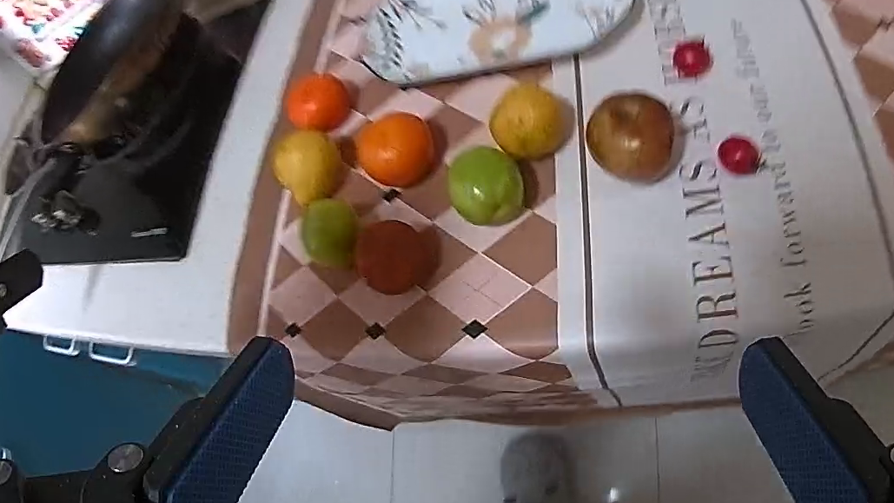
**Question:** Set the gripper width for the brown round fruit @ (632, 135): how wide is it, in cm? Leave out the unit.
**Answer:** 6.2

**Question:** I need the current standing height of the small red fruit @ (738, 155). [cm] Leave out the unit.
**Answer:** 1.6

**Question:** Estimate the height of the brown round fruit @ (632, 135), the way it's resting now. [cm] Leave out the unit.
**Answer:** 5.3

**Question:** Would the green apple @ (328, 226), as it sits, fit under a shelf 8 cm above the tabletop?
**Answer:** Yes

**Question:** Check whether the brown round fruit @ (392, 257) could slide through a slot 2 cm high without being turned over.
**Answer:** No

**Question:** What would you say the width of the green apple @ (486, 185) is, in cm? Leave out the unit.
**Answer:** 5.3

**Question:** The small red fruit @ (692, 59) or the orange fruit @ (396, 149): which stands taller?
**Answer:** orange fruit

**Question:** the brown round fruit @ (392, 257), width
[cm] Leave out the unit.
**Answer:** 5.5

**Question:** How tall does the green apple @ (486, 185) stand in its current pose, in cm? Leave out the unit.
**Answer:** 4.6

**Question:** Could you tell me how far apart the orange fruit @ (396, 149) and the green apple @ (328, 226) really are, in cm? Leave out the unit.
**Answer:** 7.9

